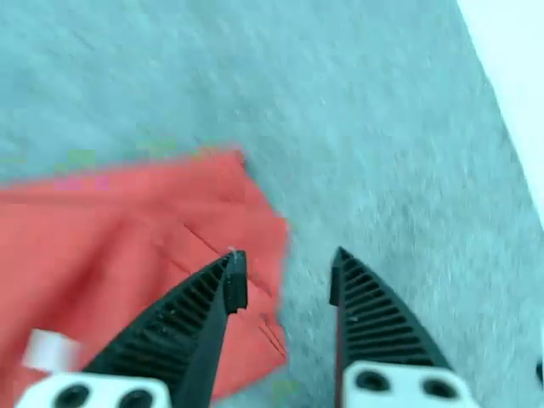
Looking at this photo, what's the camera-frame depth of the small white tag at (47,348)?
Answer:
199 millimetres
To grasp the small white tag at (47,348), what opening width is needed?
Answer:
25 millimetres
